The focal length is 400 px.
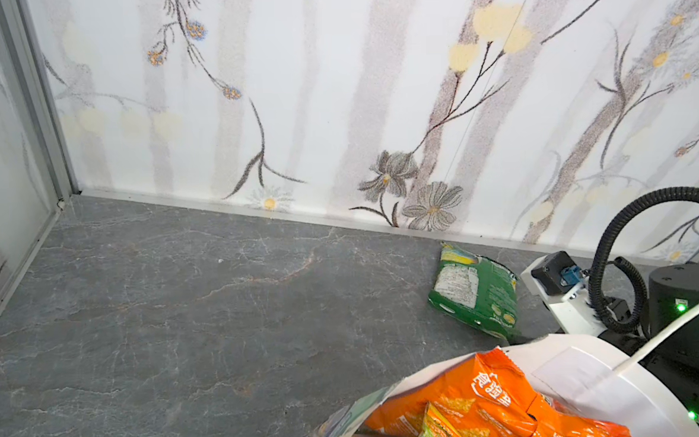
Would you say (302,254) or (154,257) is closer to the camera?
(154,257)

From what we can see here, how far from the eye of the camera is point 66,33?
468 mm

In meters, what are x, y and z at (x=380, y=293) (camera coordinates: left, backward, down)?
(-0.045, -0.582, 0.104)

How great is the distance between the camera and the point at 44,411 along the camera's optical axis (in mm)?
366

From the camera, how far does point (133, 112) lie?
0.54 metres

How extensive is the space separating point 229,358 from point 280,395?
0.07m

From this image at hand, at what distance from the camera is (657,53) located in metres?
0.59

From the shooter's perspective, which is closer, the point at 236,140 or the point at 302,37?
the point at 302,37

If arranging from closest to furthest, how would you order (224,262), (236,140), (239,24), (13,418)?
(13,418) < (239,24) < (224,262) < (236,140)

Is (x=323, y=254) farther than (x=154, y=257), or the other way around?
(x=323, y=254)

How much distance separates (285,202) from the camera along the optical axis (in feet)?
2.19

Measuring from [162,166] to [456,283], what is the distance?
47.0cm

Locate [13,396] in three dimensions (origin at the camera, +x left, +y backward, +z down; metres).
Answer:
(0.336, -0.369, 0.166)

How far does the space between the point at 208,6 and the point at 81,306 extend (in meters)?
0.37

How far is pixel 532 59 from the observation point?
0.57 meters

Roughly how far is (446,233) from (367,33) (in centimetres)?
36.7

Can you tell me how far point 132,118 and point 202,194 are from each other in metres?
0.15

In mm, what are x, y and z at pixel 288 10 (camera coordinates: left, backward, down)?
(76, -493, -236)

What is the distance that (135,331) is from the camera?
0.45 metres

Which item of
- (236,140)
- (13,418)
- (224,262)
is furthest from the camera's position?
(236,140)

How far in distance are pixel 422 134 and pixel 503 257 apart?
0.852ft

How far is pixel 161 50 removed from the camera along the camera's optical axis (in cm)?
49.8

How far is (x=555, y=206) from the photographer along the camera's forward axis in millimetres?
743
